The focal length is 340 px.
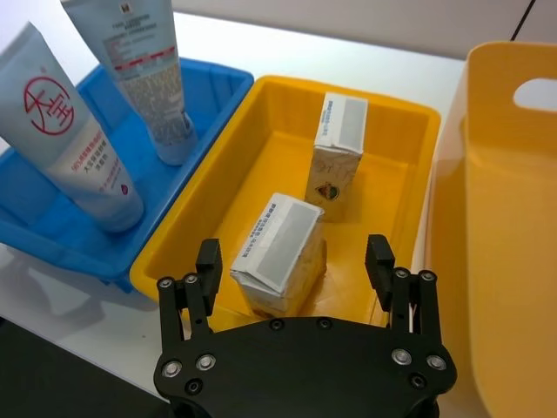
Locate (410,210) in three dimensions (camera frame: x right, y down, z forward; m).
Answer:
(0.098, 0.002, 0.257)

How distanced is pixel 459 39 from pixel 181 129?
0.367 m

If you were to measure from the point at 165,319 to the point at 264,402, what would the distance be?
6.0cm

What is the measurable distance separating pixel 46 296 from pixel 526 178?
0.466 metres

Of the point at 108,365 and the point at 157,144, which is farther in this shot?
the point at 157,144

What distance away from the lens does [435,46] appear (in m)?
0.453

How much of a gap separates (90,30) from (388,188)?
279 millimetres

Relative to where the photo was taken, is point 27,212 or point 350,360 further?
point 27,212

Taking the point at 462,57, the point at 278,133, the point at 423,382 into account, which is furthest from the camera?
the point at 462,57

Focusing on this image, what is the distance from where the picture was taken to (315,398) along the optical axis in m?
0.097

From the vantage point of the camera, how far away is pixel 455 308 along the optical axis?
7.33 inches

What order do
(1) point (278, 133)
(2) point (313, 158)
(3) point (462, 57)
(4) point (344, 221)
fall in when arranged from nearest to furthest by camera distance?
(2) point (313, 158)
(4) point (344, 221)
(1) point (278, 133)
(3) point (462, 57)

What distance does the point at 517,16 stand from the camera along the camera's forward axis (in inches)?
15.28

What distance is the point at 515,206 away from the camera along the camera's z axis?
31.5 cm

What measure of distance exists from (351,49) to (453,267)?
382mm

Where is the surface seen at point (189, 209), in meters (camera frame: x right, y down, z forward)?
(-0.072, 0.001, 0.273)

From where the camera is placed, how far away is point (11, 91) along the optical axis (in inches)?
7.80

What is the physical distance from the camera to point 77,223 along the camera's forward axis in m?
0.349

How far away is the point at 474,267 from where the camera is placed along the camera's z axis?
0.936 ft

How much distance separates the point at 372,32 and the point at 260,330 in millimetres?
480

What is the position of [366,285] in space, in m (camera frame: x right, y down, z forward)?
(0.073, 0.065, 0.287)

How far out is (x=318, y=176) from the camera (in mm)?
275

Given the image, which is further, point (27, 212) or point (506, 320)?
point (27, 212)
